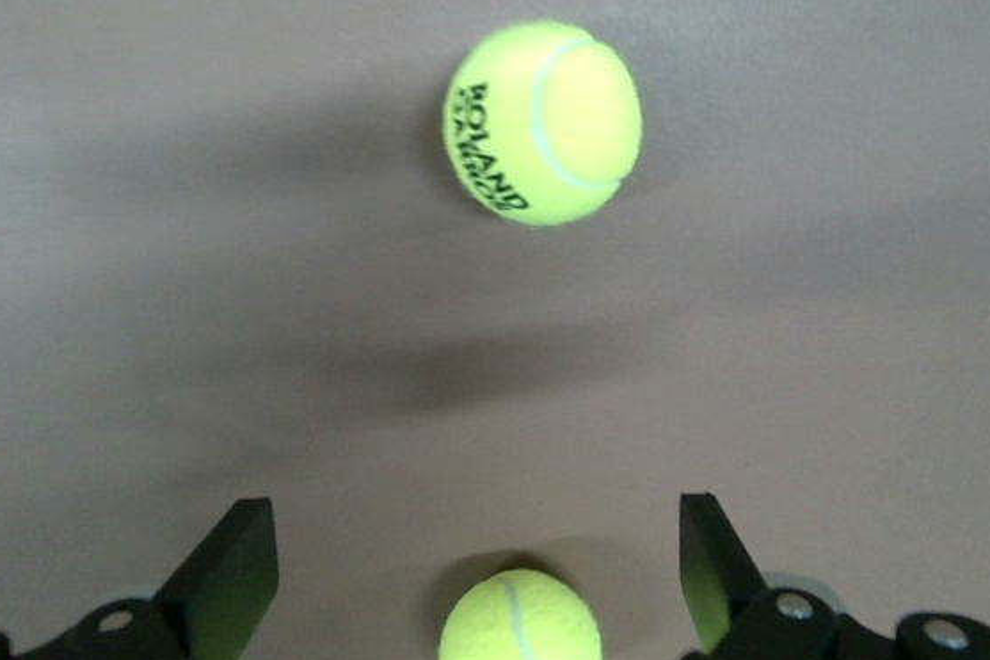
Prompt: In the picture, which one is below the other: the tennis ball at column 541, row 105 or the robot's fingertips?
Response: the robot's fingertips

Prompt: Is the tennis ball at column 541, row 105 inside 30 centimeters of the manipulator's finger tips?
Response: yes

